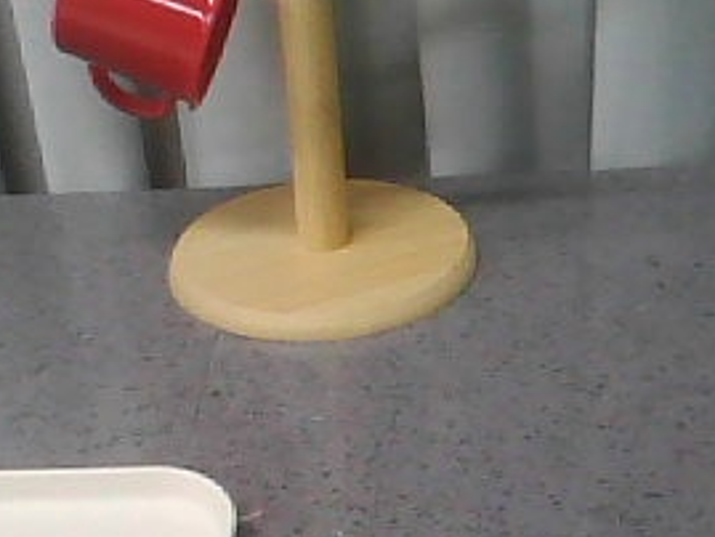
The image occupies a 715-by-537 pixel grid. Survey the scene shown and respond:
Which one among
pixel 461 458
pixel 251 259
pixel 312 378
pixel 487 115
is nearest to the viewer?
pixel 461 458

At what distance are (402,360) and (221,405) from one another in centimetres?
8.1

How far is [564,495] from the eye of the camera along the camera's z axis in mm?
472

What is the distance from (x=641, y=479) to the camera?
0.478 meters

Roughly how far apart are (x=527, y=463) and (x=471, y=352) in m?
0.081

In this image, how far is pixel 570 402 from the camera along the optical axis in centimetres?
52.5

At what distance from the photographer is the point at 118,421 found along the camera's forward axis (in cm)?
53.2

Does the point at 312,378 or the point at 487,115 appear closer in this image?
the point at 312,378

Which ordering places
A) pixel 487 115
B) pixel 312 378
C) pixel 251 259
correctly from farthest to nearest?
pixel 487 115
pixel 251 259
pixel 312 378

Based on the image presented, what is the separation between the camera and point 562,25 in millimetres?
700

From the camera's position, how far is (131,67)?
0.578 metres

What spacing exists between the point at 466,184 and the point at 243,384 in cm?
21.6

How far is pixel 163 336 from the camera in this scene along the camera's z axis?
590 mm

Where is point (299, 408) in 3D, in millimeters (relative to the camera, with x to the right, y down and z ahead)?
(-24, 57, 533)

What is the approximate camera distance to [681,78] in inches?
27.35

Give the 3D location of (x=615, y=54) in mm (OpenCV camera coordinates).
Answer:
(134, -111, 692)

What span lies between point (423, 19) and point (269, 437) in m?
0.275

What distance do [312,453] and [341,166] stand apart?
0.168 m

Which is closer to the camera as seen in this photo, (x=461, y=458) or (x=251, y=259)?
(x=461, y=458)

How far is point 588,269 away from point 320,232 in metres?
0.129

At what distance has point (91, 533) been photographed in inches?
18.34

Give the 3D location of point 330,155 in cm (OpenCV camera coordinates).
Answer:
(-1.2, -5.3, 61.6)
